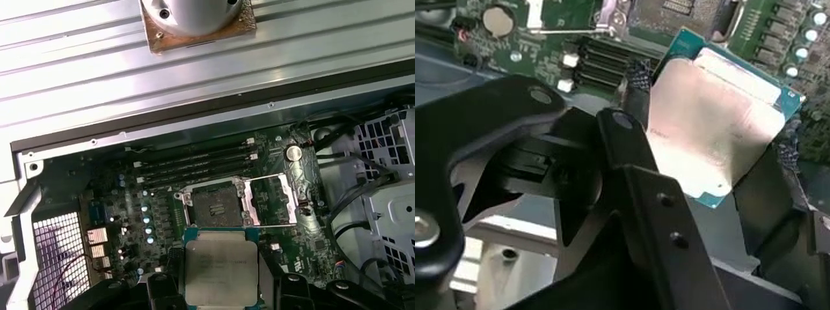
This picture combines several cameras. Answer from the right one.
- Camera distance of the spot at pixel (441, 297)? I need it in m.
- 0.067 m.
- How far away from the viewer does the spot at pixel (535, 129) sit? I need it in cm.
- 10.0 cm.
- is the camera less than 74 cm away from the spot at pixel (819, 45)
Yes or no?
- Yes.
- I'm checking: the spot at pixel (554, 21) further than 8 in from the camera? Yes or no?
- Yes.
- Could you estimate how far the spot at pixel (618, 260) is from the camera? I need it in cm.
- 7.7 cm.
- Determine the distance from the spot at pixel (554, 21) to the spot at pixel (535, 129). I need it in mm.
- 241 mm.
